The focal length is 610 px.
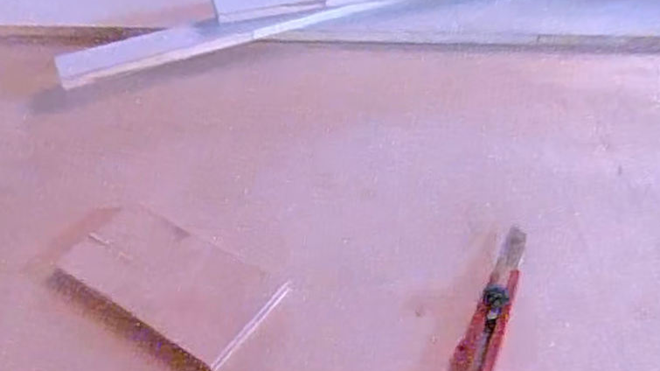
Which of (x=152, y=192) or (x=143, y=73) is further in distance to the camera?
(x=143, y=73)

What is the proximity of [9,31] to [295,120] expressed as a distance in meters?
0.475

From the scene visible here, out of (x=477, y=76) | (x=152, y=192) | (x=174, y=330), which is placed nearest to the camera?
(x=174, y=330)

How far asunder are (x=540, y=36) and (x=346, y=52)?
24.9 centimetres

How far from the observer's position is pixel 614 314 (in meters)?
0.521

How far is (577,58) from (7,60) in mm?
755

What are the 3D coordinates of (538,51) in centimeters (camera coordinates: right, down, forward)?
(25.9, -16.7, 77.0)

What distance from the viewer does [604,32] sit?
785 millimetres

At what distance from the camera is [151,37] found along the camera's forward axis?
0.820m

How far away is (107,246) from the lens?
58.1 centimetres

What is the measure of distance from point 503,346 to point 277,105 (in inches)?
16.44

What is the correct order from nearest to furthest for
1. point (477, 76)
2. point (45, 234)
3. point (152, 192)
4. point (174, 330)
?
point (174, 330) → point (45, 234) → point (152, 192) → point (477, 76)

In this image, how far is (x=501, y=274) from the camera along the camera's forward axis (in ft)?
1.762

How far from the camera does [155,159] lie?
2.368ft

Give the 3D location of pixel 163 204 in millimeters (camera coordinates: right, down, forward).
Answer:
(-174, 20, 637)

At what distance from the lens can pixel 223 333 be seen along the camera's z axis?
51.0 cm

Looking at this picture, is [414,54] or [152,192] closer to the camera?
[152,192]

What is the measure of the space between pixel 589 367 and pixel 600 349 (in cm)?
2.1

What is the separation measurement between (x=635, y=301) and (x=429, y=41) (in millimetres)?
424

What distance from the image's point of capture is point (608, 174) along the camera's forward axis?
624 millimetres

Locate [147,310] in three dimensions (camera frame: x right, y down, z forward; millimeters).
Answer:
(-157, 107, 525)

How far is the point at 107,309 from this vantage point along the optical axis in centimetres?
52.0
